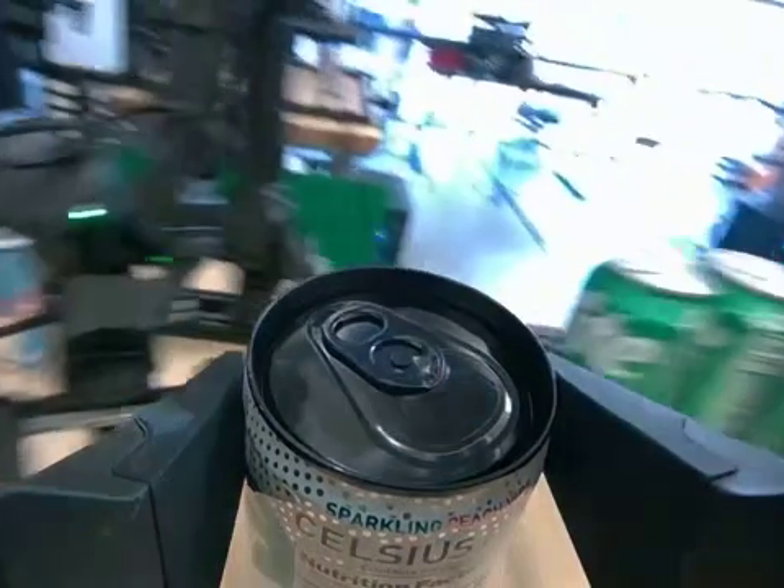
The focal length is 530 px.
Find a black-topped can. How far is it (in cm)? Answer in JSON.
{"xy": [400, 384], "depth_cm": 9.2}
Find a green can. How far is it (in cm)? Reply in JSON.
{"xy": [644, 311], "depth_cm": 25.2}
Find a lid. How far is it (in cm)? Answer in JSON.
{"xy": [760, 275], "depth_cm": 28.4}
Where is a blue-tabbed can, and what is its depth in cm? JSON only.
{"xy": [5, 260], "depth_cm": 45.5}
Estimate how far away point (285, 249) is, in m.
0.536
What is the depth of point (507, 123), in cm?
387.0
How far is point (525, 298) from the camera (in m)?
2.643
